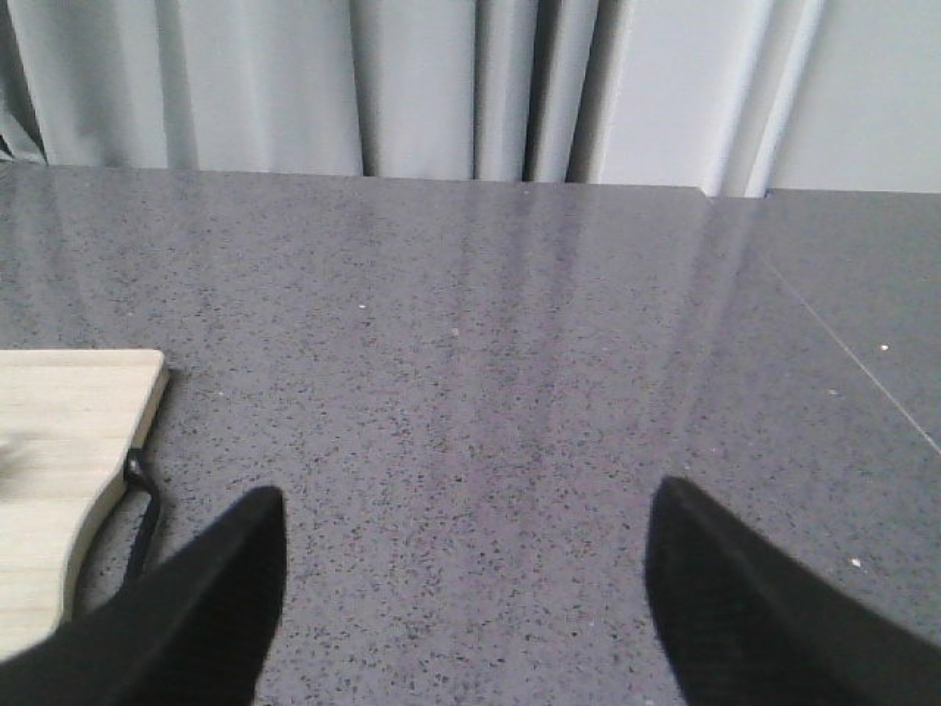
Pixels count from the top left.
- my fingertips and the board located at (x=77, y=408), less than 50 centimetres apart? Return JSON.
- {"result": true}
